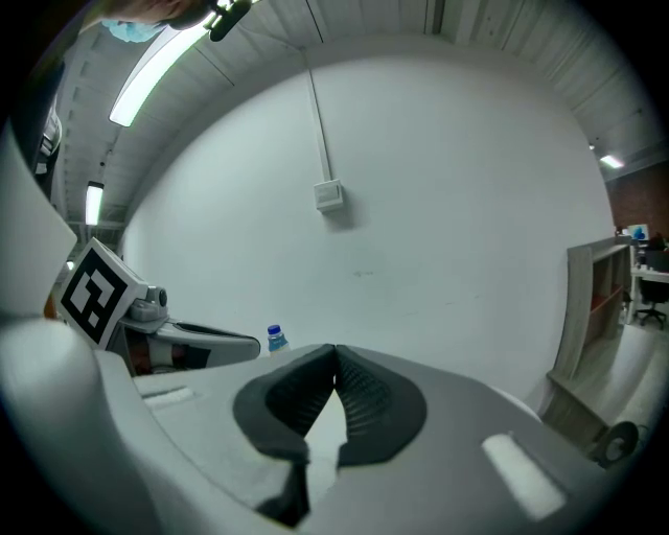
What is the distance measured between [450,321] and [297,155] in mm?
835

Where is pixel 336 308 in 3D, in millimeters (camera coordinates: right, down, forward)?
(4, 146, 535)

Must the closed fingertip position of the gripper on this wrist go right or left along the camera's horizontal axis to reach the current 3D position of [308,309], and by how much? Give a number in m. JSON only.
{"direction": "left", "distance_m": 0.088}

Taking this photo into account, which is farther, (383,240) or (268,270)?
(268,270)

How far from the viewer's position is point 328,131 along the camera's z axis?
517mm

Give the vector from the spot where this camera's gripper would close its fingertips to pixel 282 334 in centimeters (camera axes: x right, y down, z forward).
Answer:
(-16.3, 17.0, 37.2)

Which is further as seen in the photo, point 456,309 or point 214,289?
point 214,289

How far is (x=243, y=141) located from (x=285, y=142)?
0.292 meters

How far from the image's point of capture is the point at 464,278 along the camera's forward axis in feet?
1.422

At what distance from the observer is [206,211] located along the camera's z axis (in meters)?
0.687

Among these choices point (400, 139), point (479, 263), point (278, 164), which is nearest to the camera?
point (479, 263)

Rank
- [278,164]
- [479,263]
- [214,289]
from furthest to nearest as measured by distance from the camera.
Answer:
[214,289], [278,164], [479,263]

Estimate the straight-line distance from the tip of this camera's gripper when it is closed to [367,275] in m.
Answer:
0.418

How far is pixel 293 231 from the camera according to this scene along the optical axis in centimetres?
56.5

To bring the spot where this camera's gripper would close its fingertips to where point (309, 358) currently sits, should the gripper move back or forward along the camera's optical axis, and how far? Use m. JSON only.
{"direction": "back", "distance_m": 0.023}

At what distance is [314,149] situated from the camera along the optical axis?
53.5cm

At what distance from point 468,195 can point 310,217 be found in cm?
56.3

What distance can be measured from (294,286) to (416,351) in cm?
49.2

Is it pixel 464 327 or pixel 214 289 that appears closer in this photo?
pixel 464 327

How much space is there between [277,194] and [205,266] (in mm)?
548

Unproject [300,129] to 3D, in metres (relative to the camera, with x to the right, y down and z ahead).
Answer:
(-0.148, -0.592, 0.545)

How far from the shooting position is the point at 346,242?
0.521 meters

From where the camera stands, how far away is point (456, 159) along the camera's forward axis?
41.9cm

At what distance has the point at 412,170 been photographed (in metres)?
0.461

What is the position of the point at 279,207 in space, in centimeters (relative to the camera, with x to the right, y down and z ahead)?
(-21.5, -23.1, 57.5)

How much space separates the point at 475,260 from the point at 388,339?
1.294 ft

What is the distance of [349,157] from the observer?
0.506 m
